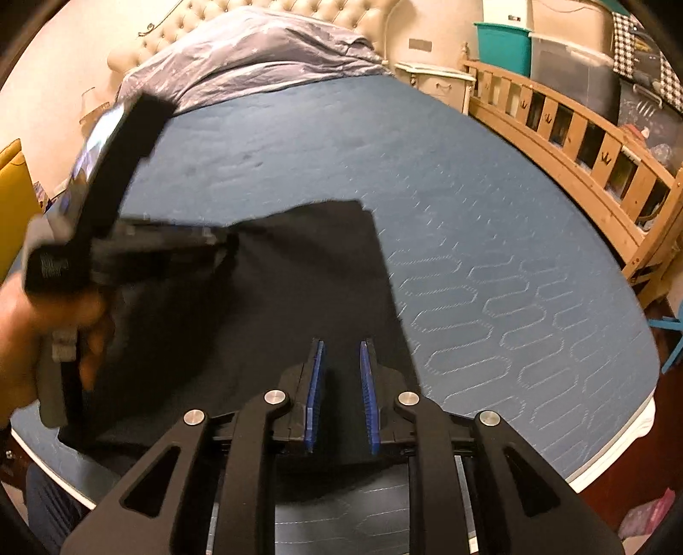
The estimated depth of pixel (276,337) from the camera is 163 millimeters.
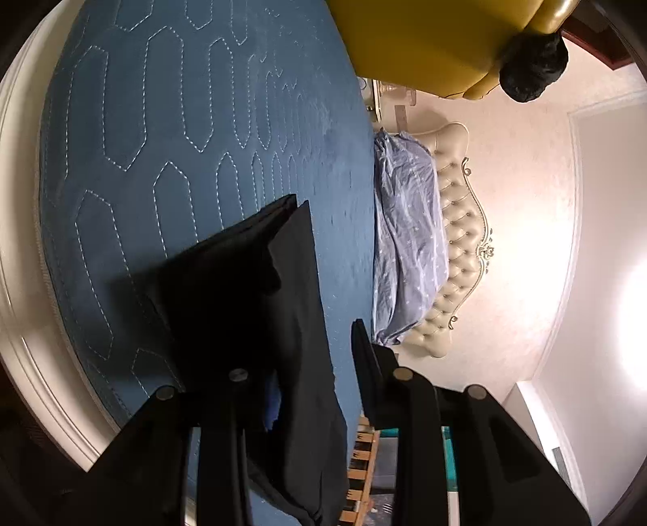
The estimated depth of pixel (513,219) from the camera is 1630 millimeters.
